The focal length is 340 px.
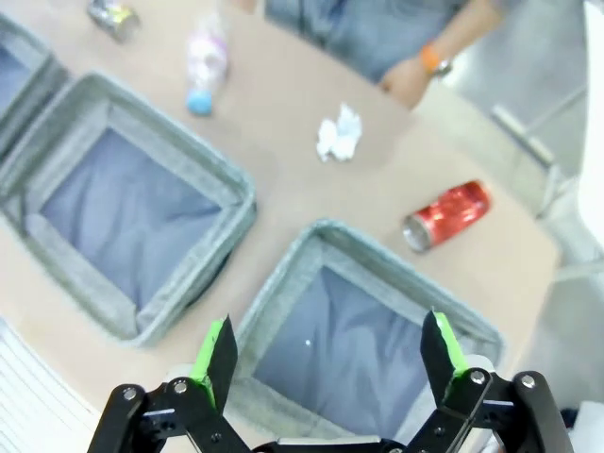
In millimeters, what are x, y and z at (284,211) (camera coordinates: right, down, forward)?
(-26, -26, 423)

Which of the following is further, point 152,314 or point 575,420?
point 575,420

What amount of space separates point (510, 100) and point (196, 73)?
79.37 inches

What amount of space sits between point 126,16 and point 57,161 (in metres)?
0.24

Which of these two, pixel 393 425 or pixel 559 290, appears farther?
pixel 559 290

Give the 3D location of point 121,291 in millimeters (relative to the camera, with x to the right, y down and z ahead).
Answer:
(-220, 70, 366)

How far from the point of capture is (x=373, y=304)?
413 millimetres

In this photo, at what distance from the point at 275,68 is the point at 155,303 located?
0.36 meters

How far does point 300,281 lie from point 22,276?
1.243 ft

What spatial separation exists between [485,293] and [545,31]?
10.176ft

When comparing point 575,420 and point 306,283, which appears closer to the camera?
point 306,283

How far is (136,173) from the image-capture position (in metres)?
0.40

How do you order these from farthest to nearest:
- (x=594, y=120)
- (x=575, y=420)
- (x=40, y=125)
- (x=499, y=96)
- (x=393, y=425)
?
(x=499, y=96)
(x=575, y=420)
(x=594, y=120)
(x=393, y=425)
(x=40, y=125)

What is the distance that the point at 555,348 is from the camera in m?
1.46

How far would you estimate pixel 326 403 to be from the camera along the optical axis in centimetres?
38.0

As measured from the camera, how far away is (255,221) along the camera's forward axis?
16.30 inches

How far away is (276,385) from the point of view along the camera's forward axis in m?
0.38

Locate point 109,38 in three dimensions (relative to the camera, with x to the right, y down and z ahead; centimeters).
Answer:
(-32.2, -32.0, 43.5)

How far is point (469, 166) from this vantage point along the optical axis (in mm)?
486

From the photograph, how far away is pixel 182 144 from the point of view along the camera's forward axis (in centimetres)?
38.0

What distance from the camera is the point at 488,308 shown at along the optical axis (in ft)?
1.46

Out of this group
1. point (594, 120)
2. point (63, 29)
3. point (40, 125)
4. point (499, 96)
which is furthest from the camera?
point (499, 96)

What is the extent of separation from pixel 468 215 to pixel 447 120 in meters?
1.39
